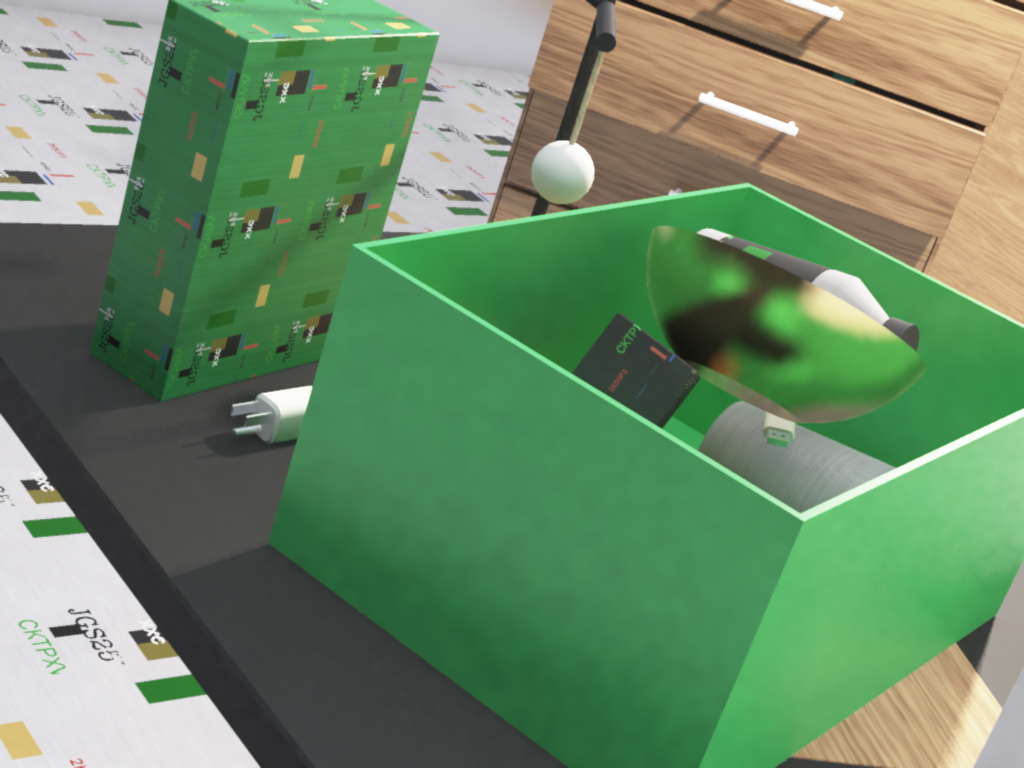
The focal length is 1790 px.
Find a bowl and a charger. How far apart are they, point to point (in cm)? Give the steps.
Bowl: at (772, 332), depth ≈ 92.1 cm
Charger: at (274, 415), depth ≈ 100.3 cm
Offset in the image plane ≈ 27.0 cm
Depth offset = 100.3 − 92.1 = 8.2 cm
Total distance = √(offset in the image plane² + depth offset²) = √(27.0² + 8.2²) = 28.2 cm
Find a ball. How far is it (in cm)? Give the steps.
Position in the image: (562, 172)
Edges: (531, 172), (593, 172)
Span in the image = 593 − 531 = 62 px
True span ≈ 3.9 cm
Distance = focal length × true span ÷ span in the image = 1790 × 3.9 ÷ 62 = 112.6 cm
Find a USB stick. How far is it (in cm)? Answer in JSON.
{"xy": [778, 430], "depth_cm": 103.1}
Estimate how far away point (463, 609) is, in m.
0.846
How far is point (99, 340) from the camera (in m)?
1.039
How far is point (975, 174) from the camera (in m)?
3.782
